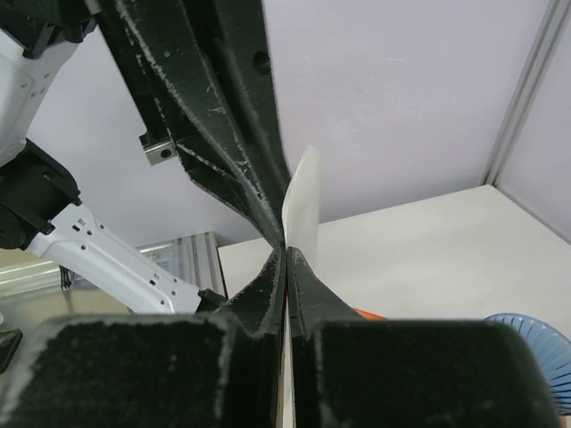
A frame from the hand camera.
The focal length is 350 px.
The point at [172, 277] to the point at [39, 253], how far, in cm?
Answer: 14.7 centimeters.
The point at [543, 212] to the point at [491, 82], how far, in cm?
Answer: 32.1 centimeters.
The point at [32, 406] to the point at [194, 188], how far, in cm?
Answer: 69.8 centimeters.
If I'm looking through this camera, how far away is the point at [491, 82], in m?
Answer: 0.747 meters.
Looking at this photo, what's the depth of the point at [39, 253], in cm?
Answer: 37.6 centimeters.
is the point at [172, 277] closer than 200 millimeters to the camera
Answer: No.
